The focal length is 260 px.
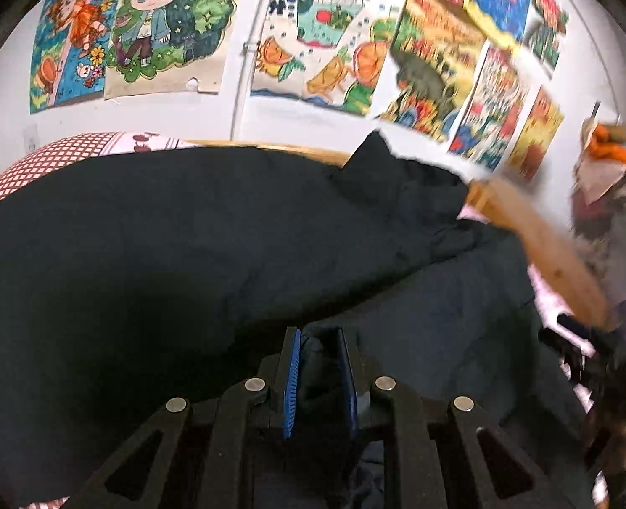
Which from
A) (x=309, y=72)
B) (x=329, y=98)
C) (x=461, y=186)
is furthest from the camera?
(x=329, y=98)

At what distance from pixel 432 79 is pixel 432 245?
0.425 meters

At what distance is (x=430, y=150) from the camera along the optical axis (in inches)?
23.56

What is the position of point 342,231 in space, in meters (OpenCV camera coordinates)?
(0.029, -0.023, 0.261)

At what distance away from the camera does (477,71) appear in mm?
439

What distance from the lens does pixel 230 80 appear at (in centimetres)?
38.9

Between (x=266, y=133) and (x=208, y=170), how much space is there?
0.332 metres

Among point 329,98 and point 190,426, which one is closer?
point 190,426

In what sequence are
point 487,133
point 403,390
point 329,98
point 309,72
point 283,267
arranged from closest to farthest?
point 403,390 → point 283,267 → point 309,72 → point 329,98 → point 487,133

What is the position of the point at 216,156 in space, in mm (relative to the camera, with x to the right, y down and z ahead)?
(-92, -95, 225)

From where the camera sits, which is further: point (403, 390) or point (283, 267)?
point (283, 267)

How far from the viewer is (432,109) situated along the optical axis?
515mm

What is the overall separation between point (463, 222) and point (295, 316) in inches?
13.97

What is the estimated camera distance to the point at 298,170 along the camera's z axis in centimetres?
28.1

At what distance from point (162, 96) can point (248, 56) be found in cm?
17.7

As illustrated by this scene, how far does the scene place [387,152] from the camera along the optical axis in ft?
1.073

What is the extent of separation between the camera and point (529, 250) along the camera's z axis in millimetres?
526

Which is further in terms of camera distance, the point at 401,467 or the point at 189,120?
the point at 189,120

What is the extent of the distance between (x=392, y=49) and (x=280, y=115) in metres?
0.282

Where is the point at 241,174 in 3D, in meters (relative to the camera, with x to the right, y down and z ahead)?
(-0.067, -0.075, 0.231)

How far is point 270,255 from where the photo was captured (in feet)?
0.665

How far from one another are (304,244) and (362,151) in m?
0.178

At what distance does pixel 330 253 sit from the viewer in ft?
0.777
